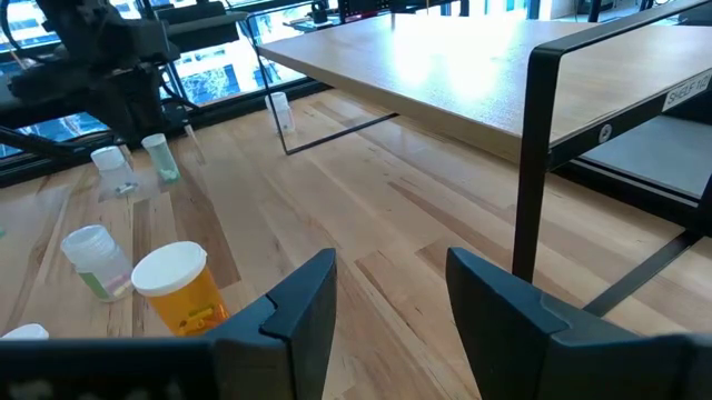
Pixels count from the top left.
| measured depth of the spot at (366,118) | 0.589 m |
| the spot at (437,202) or the spot at (611,117) nearer camera | the spot at (611,117) |
| more distant of the spot at (172,148) / the spot at (553,65) | the spot at (172,148) |
| distance camera to the spot at (13,267) | 0.374 m |
| spatial distance the spot at (172,148) to the spot at (13,267) | 0.283 m |
| depth reading for the spot at (194,135) | 0.639 m |
| the spot at (194,135) / the spot at (553,65) distance | 0.642 m |
